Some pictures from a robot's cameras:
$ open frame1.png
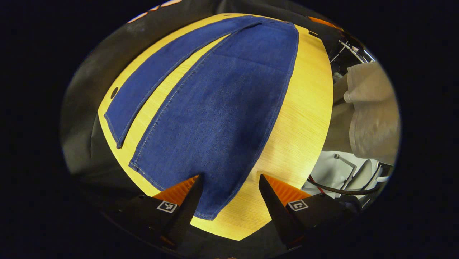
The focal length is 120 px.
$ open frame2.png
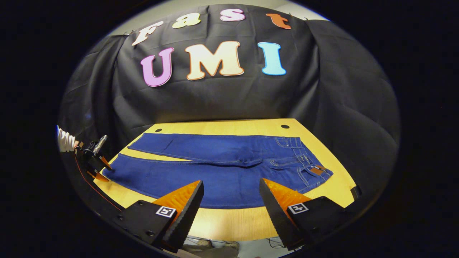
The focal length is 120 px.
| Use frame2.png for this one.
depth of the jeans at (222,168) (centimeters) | 36 |
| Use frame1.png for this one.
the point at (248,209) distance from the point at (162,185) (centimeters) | 15 |
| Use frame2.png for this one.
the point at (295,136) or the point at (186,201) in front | point at (186,201) |
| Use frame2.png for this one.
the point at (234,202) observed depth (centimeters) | 23 |
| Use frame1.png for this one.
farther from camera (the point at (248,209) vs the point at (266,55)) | point at (266,55) |
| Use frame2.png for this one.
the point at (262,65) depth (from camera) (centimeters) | 61 |
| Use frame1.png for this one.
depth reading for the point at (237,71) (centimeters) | 17 |
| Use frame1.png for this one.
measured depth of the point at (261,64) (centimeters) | 17 |
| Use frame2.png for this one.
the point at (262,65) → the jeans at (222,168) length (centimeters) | 72 |
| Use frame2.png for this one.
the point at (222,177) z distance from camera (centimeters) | 32 |
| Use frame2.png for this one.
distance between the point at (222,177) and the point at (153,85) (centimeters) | 76 |
